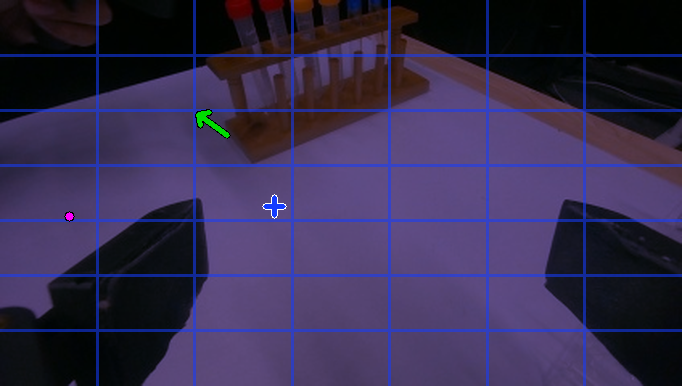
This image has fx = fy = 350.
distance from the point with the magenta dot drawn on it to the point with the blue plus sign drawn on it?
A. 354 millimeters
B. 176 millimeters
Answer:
B
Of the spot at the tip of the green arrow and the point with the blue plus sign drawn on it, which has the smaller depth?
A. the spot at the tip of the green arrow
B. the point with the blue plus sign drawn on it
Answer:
B
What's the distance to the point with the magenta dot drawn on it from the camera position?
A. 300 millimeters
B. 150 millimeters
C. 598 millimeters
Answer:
A
